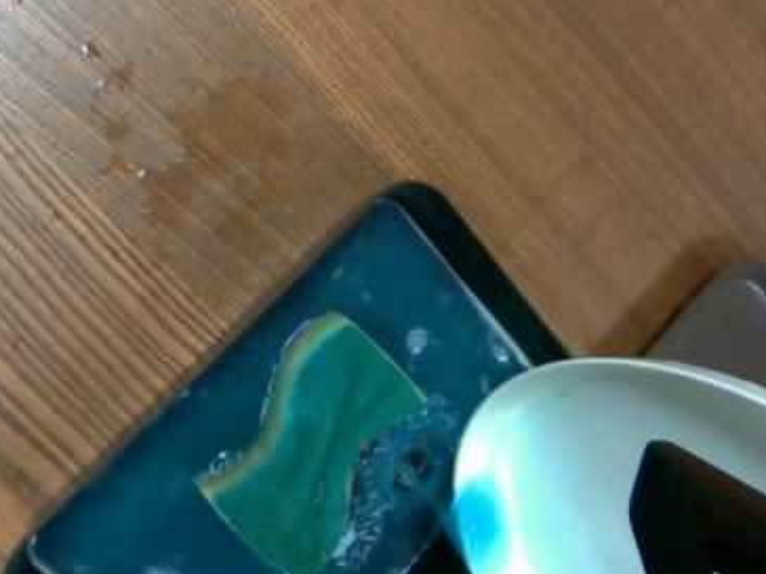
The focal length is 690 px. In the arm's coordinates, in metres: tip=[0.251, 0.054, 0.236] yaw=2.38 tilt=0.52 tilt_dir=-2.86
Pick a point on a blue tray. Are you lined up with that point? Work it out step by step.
Blue tray: at (135, 551)
Where the gripper would land: (151, 299)
Gap right in the picture ≈ -0.007 m
Gap up in the picture ≈ -0.126 m
Picture right, in the arm's axes = (cos(yaw), sin(yaw)) = (cos(2.38), sin(2.38)) = (-0.724, 0.690)
Picture up, in the arm's axes = (-sin(yaw), cos(yaw)) = (-0.690, -0.724)
Move = gap right × picture right + gap up × picture up = -0.007 × (-0.724, 0.690) + (-0.126) × (-0.690, -0.724) = (0.092, 0.086) m
New position = tip + move = (0.251, 0.054) + (0.092, 0.086) = (0.343, 0.140) m
Distance to move = √(0.092² + 0.086²) = 0.126 m
Lined up (within 0.02 m)? 0.126 ≥ 0.02, so no
